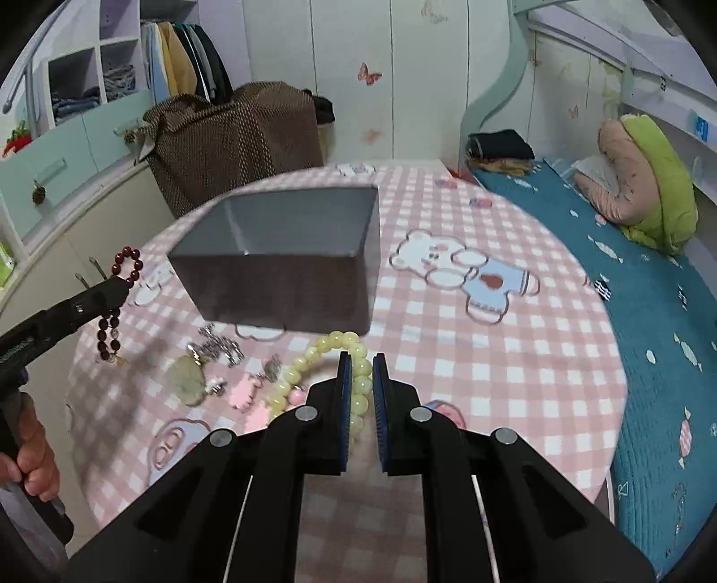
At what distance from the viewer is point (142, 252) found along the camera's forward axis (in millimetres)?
308

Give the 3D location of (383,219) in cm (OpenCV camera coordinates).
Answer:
(2.7, -7.9, 29.6)

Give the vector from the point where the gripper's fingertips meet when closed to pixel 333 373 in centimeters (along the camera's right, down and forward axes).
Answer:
(-1.7, 1.5, 3.9)

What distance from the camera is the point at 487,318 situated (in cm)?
18.7

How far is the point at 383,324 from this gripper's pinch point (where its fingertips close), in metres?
0.067

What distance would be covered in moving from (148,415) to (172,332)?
0.261ft

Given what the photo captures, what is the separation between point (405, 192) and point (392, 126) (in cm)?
120.6

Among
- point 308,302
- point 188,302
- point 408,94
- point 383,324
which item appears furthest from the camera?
point 408,94

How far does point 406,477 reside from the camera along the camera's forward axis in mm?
116

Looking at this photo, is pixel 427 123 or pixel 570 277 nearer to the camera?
pixel 570 277

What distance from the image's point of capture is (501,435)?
0.216 ft

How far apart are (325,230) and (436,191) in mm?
243

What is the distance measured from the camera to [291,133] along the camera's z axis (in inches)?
33.10

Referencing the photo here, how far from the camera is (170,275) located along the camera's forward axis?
0.848ft

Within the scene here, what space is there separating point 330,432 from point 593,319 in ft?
0.746

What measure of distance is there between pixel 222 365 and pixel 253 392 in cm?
3.8

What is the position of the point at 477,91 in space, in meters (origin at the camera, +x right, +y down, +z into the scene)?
(0.625, -1.047, 1.070)

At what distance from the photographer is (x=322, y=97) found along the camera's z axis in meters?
1.086

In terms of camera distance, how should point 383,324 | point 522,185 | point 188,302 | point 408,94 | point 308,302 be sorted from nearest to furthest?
1. point 308,302
2. point 383,324
3. point 188,302
4. point 522,185
5. point 408,94

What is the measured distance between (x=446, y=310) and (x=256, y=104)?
2.685ft

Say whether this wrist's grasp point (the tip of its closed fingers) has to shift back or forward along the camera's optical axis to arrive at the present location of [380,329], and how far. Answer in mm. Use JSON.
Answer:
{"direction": "forward", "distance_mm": 60}

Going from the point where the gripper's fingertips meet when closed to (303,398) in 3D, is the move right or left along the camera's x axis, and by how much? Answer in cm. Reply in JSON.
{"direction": "left", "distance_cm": 3.3}

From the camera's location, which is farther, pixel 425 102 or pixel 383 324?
pixel 425 102

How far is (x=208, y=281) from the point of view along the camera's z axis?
0.560 ft

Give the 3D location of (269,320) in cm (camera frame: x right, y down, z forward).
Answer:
(-6.3, 2.0, 18.9)

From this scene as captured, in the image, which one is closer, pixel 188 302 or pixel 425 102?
pixel 188 302

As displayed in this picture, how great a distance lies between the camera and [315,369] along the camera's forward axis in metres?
0.170
